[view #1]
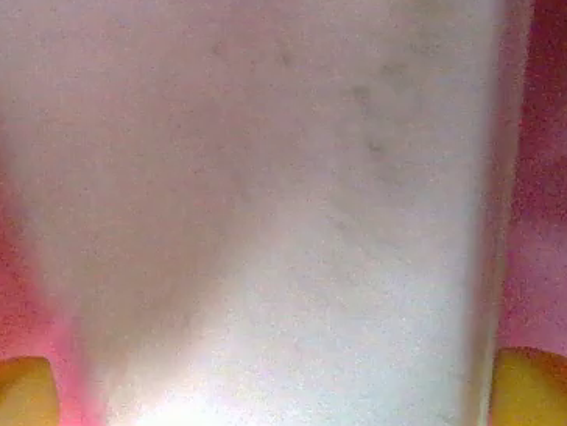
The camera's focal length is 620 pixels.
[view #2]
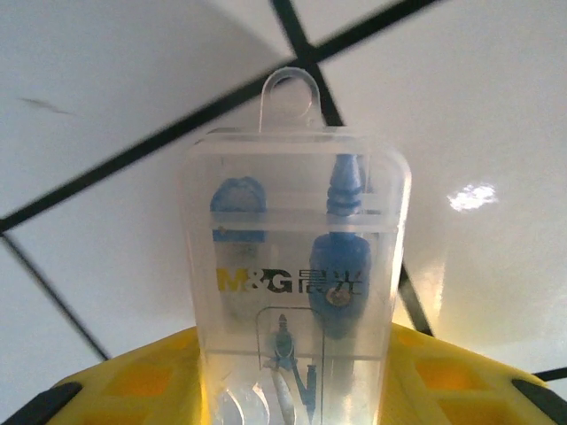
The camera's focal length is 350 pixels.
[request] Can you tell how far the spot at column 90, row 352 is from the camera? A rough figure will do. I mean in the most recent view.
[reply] about 118 mm
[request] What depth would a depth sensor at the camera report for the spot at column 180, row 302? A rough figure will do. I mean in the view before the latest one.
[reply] about 116 mm
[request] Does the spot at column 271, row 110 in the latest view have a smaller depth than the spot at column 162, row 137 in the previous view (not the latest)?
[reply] yes
